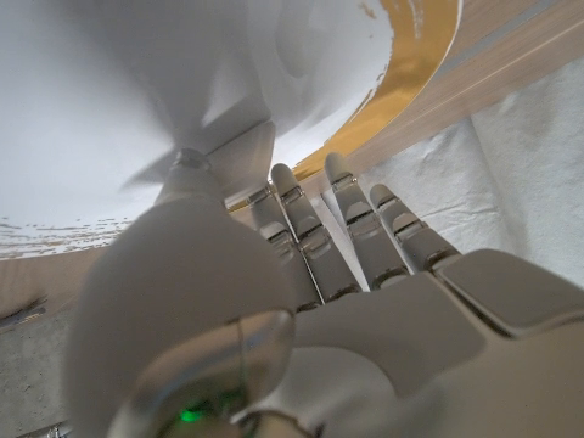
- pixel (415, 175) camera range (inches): 18.2
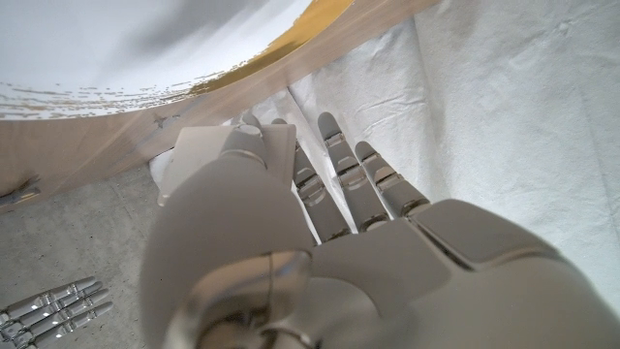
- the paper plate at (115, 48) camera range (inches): 5.0
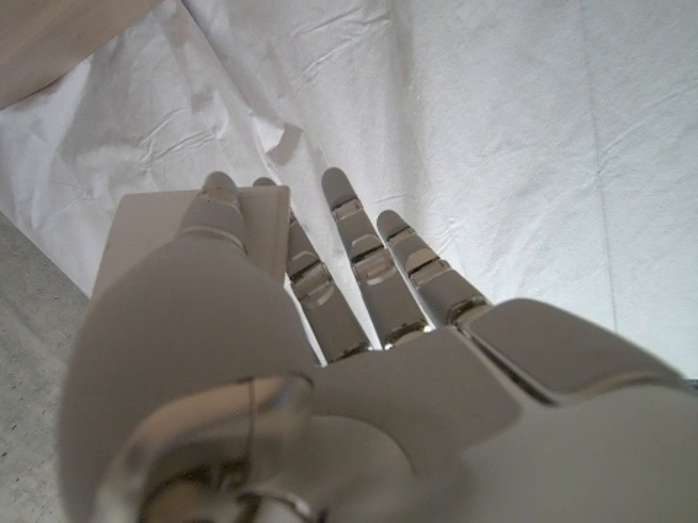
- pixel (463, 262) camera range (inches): 24.0
